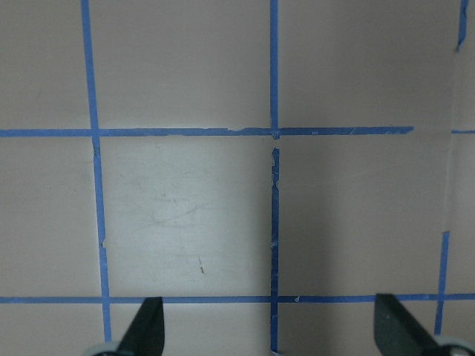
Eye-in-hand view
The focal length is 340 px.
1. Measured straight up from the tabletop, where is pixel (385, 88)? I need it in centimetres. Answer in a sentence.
Relative to the tabletop, the height of pixel (385, 88) is 0.0 cm.
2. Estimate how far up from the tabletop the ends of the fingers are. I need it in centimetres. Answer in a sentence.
The tool tip's height over the tabletop is 31.8 cm.
